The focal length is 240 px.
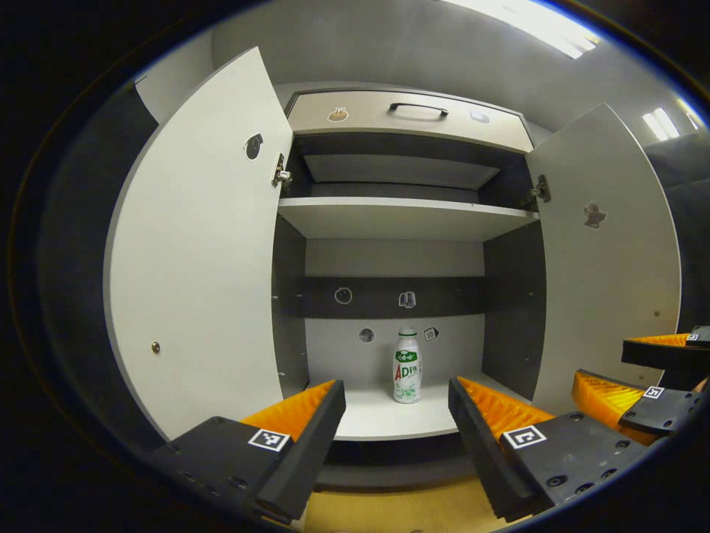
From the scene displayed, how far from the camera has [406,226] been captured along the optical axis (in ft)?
1.596

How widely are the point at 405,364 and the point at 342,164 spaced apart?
523mm

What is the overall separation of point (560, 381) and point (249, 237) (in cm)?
53.2

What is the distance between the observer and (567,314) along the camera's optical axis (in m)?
0.254

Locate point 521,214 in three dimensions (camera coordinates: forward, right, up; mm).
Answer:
(354, 306, 115)

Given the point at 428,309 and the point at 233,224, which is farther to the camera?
the point at 428,309

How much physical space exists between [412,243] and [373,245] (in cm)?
10.1

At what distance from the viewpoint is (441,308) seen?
0.581 m

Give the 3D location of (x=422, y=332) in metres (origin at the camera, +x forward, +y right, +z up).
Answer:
(0.578, 0.173, -0.196)

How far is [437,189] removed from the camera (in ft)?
2.011

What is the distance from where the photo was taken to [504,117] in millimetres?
355

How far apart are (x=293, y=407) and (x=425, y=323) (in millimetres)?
525

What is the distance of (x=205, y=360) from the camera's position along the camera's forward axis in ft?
0.553

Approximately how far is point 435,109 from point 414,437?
2.330 feet

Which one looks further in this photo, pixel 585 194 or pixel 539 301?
pixel 539 301

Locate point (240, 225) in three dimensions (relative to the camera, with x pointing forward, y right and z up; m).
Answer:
(0.250, -0.135, 0.054)

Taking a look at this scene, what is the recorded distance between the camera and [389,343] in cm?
57.9

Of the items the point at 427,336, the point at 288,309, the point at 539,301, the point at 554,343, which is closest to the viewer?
the point at 554,343

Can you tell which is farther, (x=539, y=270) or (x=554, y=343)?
(x=539, y=270)

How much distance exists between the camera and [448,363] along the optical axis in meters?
0.569

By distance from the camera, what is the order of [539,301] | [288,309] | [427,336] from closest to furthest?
[539,301] < [288,309] < [427,336]

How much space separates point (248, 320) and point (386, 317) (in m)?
0.388

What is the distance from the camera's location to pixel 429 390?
19.62 inches
